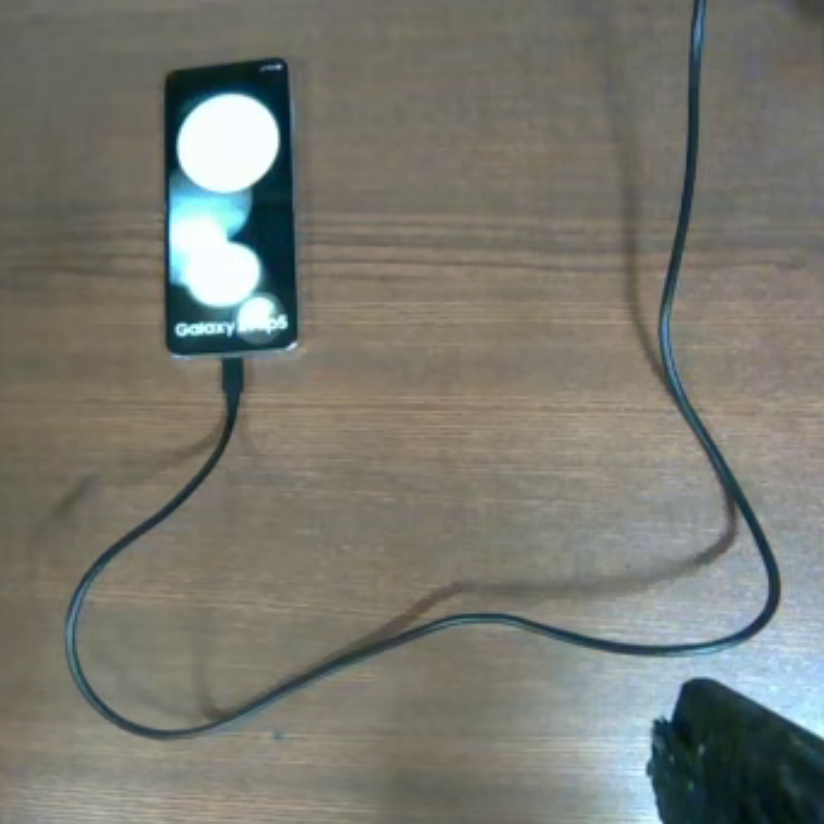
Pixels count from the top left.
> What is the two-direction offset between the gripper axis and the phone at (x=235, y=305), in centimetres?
The gripper should go 3.6 centimetres to the left and 4.3 centimetres down.
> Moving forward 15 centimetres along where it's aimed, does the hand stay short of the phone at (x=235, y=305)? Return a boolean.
true
